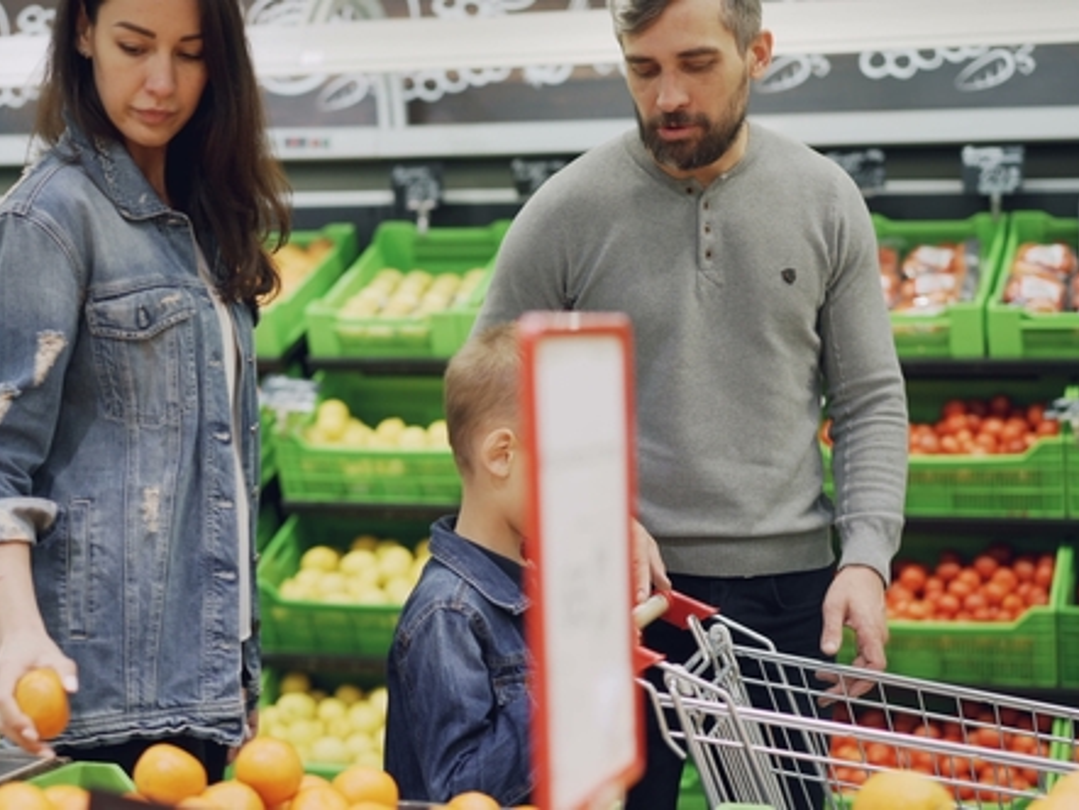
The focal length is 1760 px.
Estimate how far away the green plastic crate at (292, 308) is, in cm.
473.4
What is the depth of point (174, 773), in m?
1.886
